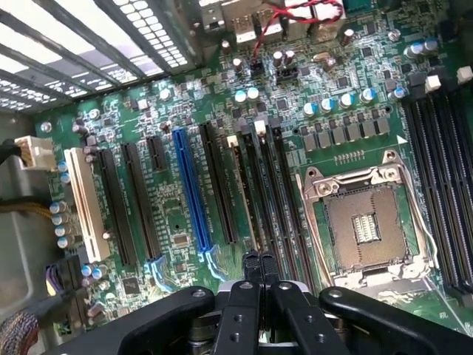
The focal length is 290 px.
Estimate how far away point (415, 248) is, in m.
0.204
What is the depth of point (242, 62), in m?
0.209
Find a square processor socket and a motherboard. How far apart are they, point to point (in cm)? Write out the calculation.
Square processor socket: pixel (368, 239), depth ≈ 20.7 cm
Motherboard: pixel (283, 151), depth ≈ 20.6 cm
Gap in the image plane ≈ 8.8 cm
Depth gap = 20.7 - 20.6 = 0.1 cm
Distance = √(gap in the image plane² + depth gap²) = √(8.8² + 0.1²) = 8.8 cm
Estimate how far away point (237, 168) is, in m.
0.211
